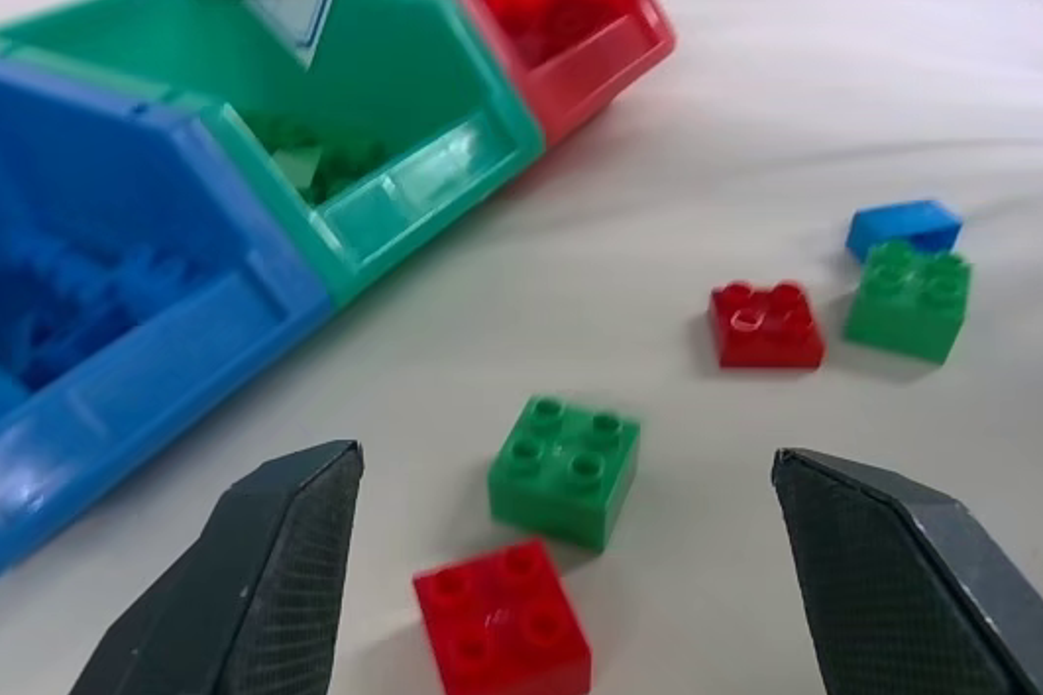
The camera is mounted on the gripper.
Q: In a NumPy image array indexed as img[row, col] with row 0 at the top, is the row index of the blue block at (93, 277) smaller than that of the red block at (511, 654)?
A: yes
Q: After a left-right flip of the image, is the green block at (910, 307) to the left or right of the blue block at (93, 277)?
A: left
Q: Camera's view: is leftward or rightward the way to push the green block at (910, 307) so it ends up touching the red block at (511, 654)?
A: leftward
Q: Pulled directly away from the camera, would the green block at (910, 307) lead the way ahead of the red block at (511, 654)?
A: yes
Q: Considering only the red block at (511, 654) and the blue block at (93, 277), is the red block at (511, 654) in the foreground or the background?
A: the foreground
Q: If the red block at (511, 654) were mistakenly moved to exactly where the blue block at (93, 277) is, would it shift to the right or left?
A: left
